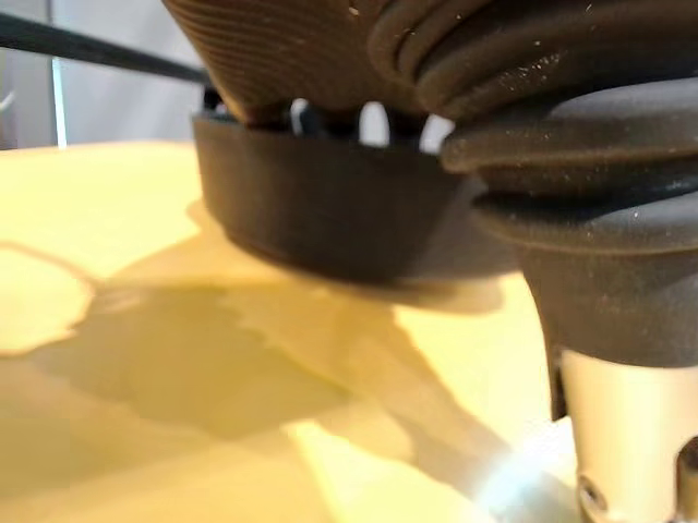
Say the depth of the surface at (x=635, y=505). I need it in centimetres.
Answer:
approximately 6.3 centimeters
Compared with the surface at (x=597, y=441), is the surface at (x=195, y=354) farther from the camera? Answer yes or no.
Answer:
yes
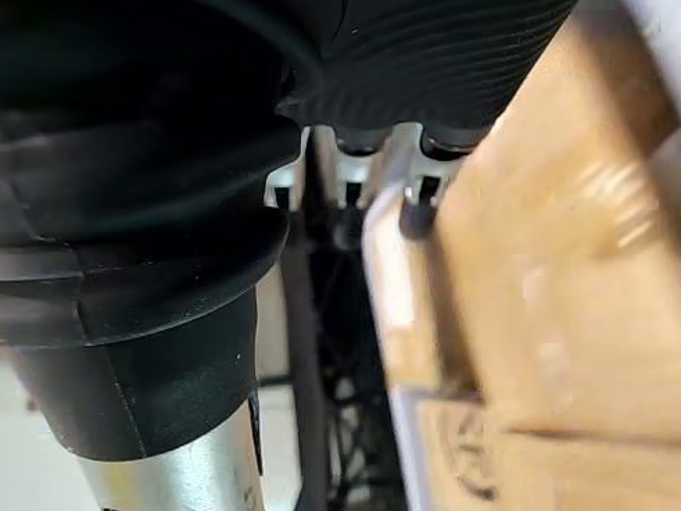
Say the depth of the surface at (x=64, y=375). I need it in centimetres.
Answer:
approximately 6.3 centimeters
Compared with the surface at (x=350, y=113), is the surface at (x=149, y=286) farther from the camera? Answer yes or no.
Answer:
no
